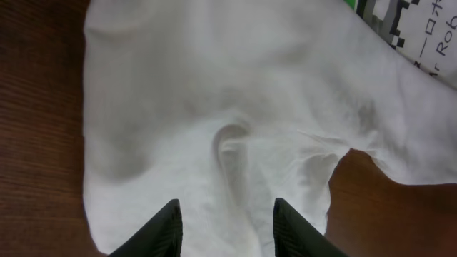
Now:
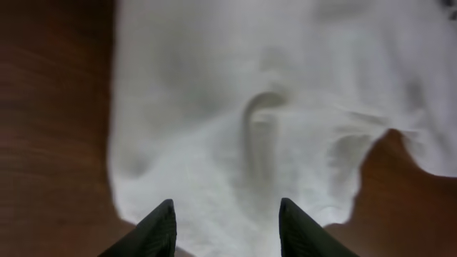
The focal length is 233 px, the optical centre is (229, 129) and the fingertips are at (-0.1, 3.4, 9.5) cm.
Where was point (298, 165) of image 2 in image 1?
[270, 186]
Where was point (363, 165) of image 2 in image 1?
[332, 181]
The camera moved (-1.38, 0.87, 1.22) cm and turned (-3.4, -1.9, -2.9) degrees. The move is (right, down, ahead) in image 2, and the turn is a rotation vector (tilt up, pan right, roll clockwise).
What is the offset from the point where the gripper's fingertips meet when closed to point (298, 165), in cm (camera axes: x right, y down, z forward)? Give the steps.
Same point in image 1: (270, 186)
Lens distortion: small
With the camera's turn undone = (270, 186) rotated by (3.4, 1.9, 2.9) degrees = (275, 174)
Disparity in x = 275 - 298 = -23 px
Pixels from centre = 275 - 229 = 46 px
Depth = (focal length * move right - pixels from centre * move ahead) / disparity = (233 * (-1.38) - 46 * 1.22) / (-23) = (-321.54 - 56.12) / (-23) = -377.66 / (-23) = 16.4 cm
Right of the camera = (x - centre x) * depth / focal length = (298 - 229) * 16.4 / 233 = 4.9 cm
Down from the camera = (y - centre y) * depth / focal length = (165 - 129) * 16.4 / 233 = 2.5 cm
Offset = (right, down, depth) - fingertips = (4.9, 2.5, 16.4) - (-0.1, 3.4, 9.5) = (5.0, -0.9, 6.9) cm
Would closing now pinch that exact spot? no
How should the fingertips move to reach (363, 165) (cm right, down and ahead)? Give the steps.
Same point in image 1: (332, 181)
Lens distortion: small
With the camera's turn undone = (332, 181) rotated by (3.4, 1.9, 2.9) degrees = (338, 173)
Disparity in x = 338 - 363 = -25 px
Pixels from centre = 338 - 229 = 109 px
Depth = (focal length * move right - pixels from centre * move ahead) / disparity = (233 * (-1.38) - 109 * 1.22) / (-25) = (-321.54 - 132.98) / (-25) = -454.52 / (-25) = 18.2 cm
Right of the camera = (x - centre x) * depth / focal length = (363 - 229) * 18.2 / 233 = 10.5 cm
Down from the camera = (y - centre y) * depth / focal length = (165 - 129) * 18.2 / 233 = 2.8 cm
Offset = (right, down, depth) - fingertips = (10.5, 2.8, 18.2) - (-0.1, 3.4, 9.5) = (10.6, -0.6, 8.7) cm
Would closing now pinch that exact spot? no
